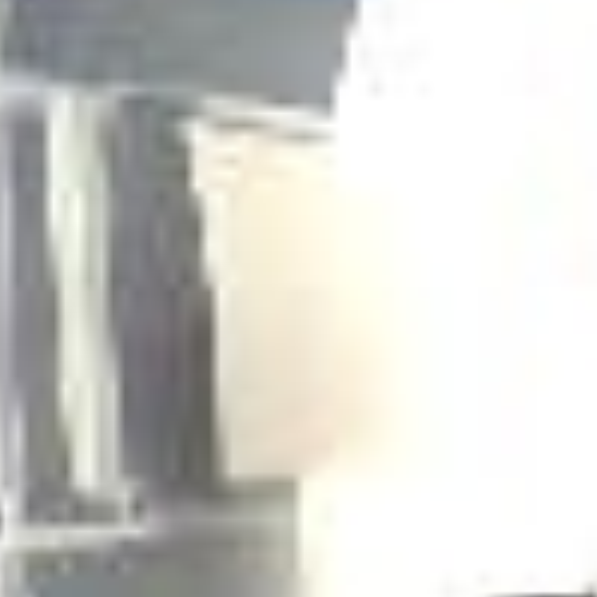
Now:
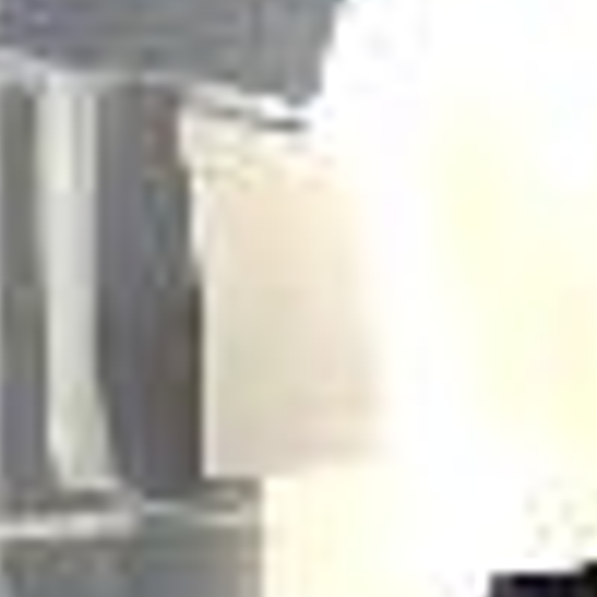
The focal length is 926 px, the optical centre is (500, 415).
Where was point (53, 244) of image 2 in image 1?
[67, 252]
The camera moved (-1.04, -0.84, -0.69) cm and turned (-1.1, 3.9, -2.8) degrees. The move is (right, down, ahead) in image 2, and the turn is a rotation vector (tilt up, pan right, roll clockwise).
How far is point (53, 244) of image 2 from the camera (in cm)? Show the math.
Same point in image 1: (67, 252)
Lens distortion: too large to triangulate
Depth ≈ 23.4 cm
